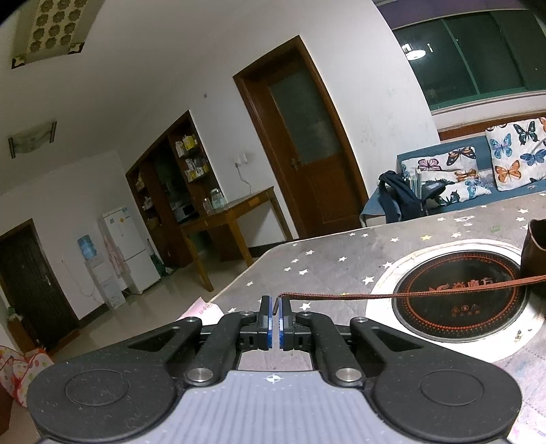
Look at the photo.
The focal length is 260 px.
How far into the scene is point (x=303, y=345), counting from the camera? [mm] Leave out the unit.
97
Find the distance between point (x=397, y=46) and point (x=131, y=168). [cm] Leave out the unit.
424.8
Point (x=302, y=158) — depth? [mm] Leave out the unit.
2573
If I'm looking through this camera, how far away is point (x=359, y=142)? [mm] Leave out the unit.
1965
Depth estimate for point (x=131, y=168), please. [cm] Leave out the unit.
381.2
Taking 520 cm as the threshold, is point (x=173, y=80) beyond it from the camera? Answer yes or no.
no
